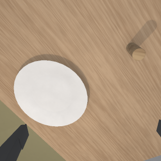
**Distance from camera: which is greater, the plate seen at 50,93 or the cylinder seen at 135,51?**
the plate

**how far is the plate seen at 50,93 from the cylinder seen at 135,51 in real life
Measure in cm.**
28.7 centimetres

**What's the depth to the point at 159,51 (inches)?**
14.6 inches

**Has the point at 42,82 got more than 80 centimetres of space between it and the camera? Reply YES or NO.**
NO

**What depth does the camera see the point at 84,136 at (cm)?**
52.4 centimetres

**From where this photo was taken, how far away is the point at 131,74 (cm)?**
40.4 centimetres

